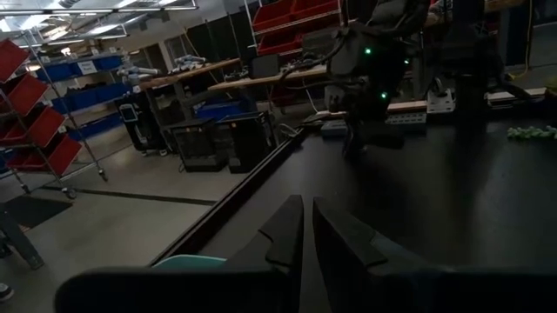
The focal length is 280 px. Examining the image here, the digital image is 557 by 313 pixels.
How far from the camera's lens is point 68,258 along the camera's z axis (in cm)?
204.3

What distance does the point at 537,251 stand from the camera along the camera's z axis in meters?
0.260

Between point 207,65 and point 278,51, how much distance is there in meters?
0.998

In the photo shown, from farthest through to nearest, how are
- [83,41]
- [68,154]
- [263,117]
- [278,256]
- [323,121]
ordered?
[83,41] > [68,154] > [263,117] > [323,121] > [278,256]

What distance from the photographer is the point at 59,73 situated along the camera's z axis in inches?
158.51

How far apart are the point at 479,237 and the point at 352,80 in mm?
269

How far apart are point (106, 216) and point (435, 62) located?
2839mm

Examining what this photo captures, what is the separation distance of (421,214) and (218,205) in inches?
11.71

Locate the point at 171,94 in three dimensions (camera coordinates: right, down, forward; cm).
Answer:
(-141.2, -84.3, 365.6)

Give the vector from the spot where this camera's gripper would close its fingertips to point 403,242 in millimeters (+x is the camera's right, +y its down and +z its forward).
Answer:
(126, 73, 201)

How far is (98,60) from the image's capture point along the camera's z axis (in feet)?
14.805

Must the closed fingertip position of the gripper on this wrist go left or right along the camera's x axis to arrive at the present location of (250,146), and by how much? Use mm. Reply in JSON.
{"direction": "left", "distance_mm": 289}

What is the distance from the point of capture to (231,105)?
3.335 m

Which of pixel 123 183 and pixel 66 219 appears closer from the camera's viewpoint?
pixel 66 219

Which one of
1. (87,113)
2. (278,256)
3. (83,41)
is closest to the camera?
(278,256)

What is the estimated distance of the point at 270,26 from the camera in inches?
132.27

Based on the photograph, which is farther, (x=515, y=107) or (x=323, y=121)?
(x=323, y=121)

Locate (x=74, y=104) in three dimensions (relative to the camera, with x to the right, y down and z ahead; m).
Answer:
(-2.854, -0.754, 3.866)

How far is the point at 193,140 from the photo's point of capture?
2.918 metres

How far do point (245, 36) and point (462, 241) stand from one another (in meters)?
4.406

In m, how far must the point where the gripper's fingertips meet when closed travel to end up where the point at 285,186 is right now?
0.388

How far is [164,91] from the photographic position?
3638 millimetres

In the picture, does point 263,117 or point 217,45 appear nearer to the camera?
point 263,117

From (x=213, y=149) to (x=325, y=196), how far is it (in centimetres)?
256.8

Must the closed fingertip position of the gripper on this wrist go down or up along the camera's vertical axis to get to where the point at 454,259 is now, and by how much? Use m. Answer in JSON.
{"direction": "down", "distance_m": 0.079}

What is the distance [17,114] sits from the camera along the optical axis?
9.378ft

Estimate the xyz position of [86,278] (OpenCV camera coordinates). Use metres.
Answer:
(-0.024, 0.015, 0.034)
